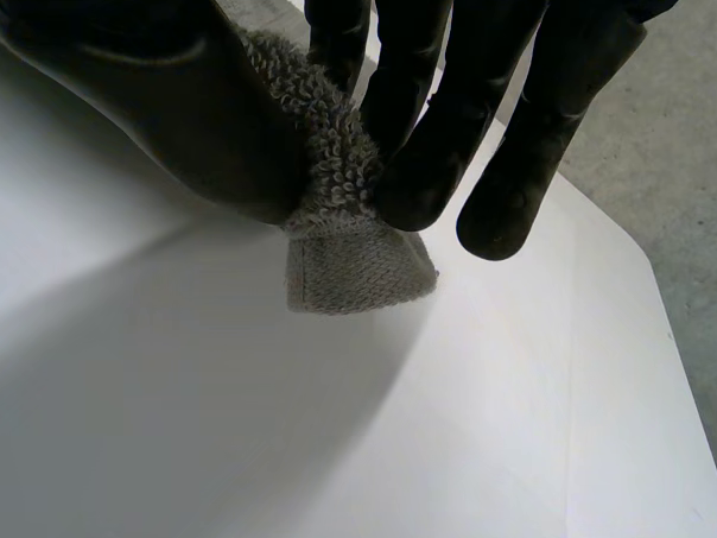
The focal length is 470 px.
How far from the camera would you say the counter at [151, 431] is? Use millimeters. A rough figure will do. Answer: about 120 mm
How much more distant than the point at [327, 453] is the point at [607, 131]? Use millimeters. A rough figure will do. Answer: about 457 mm
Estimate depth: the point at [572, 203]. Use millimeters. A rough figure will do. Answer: about 552 mm
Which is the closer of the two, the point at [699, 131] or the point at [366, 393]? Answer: the point at [366, 393]
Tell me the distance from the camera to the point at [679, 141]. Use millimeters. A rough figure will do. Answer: about 576 mm
